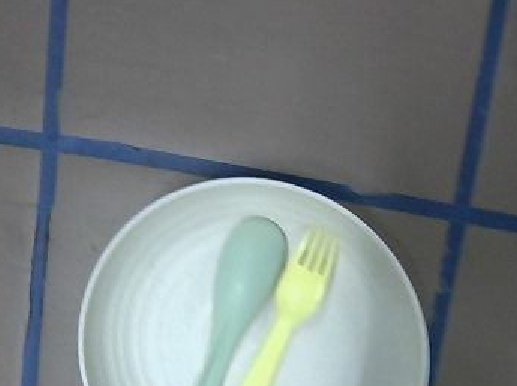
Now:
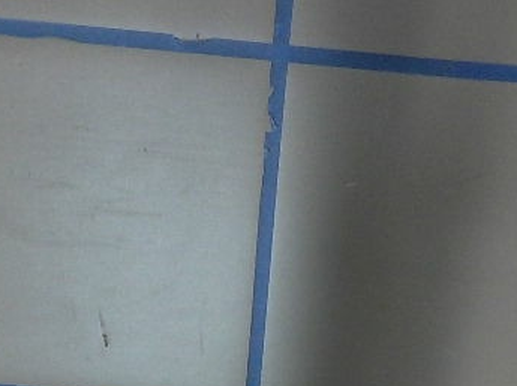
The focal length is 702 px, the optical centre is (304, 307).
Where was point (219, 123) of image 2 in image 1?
[393, 276]
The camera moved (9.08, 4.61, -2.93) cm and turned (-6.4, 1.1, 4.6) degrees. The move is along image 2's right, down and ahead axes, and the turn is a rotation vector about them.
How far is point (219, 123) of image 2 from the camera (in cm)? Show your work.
In image 1: (393, 276)
Lens distortion: small
Without the rotation = (393, 276) rotated by (6.4, -1.1, -4.6) degrees = (374, 190)
Parallax in x = 374 - 219 = 155 px
Pixels from centre = 374 - 304 = 70 px
Depth = (focal length * move right - pixels from centre * move ahead) / parallax = (702 * 9.08 - 70 * (-2.93)) / 155 = (6374.16 - (-205.1)) / 155 = 6579.26 / 155 = 42.4 cm
